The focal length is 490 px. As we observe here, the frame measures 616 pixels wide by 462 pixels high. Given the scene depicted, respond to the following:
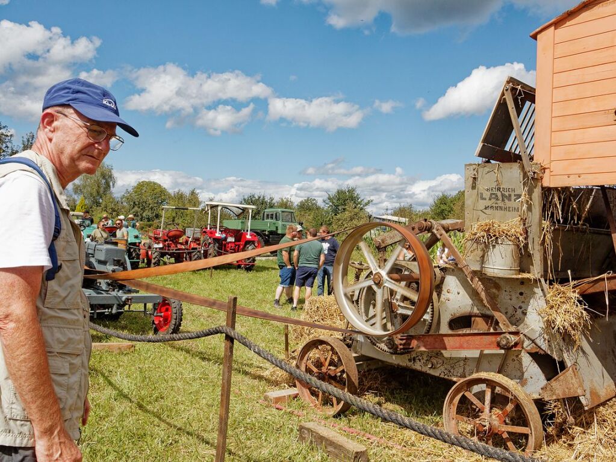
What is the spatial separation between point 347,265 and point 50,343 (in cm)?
286

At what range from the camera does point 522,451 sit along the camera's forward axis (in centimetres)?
384

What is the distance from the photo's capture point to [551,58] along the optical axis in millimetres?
4293

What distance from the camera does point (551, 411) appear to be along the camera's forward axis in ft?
13.3

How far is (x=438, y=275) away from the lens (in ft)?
14.6

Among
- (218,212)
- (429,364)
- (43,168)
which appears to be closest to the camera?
(43,168)

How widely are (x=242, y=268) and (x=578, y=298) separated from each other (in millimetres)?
14118

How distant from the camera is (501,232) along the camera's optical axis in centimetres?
405

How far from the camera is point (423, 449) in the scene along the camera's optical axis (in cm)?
404

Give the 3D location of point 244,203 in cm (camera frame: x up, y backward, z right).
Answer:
(288, -5094, -658)

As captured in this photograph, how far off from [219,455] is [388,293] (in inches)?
74.5

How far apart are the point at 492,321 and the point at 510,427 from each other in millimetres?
933

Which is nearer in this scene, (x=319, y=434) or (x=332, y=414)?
(x=319, y=434)

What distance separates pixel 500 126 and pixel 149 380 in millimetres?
4599

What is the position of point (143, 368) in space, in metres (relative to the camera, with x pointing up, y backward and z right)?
(-1.60, -5.72, -1.93)

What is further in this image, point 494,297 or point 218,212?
point 218,212

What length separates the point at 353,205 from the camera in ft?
140

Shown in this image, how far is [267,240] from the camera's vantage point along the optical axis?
2456cm

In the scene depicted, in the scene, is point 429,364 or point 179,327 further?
point 179,327

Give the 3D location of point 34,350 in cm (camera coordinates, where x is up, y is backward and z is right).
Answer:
(-36, -148, -82)

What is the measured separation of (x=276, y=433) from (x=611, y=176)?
3.44 meters

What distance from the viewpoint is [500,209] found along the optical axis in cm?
420

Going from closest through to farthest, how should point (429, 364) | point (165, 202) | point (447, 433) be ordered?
point (447, 433) < point (429, 364) < point (165, 202)
